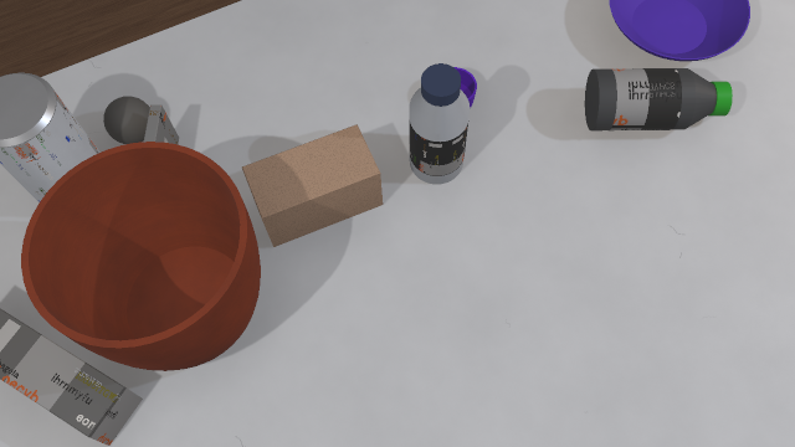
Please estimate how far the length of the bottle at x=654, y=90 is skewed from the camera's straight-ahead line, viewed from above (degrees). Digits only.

88

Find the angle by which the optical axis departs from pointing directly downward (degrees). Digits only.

25

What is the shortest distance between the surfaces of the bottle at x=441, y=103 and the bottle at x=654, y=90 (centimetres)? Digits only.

11

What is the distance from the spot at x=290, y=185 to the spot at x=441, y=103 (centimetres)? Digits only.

14

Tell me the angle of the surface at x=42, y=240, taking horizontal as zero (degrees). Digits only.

89

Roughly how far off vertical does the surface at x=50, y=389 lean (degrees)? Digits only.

90

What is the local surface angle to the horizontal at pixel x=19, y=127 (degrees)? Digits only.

1

